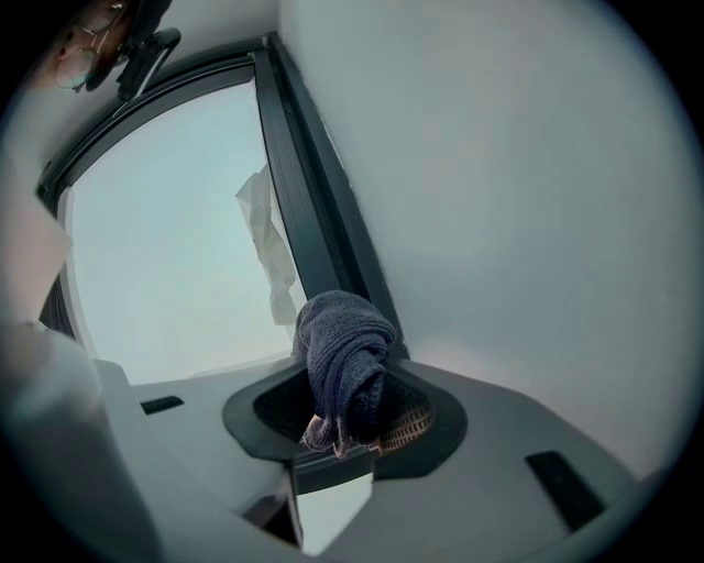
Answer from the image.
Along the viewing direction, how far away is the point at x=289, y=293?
23.5 cm
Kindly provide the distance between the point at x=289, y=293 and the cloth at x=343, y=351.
17.5 cm
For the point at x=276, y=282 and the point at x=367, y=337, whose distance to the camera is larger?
the point at x=276, y=282
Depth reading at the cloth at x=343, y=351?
8.3 cm
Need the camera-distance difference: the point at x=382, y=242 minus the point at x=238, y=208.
-15.1 cm
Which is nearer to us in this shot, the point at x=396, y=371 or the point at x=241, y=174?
the point at x=396, y=371
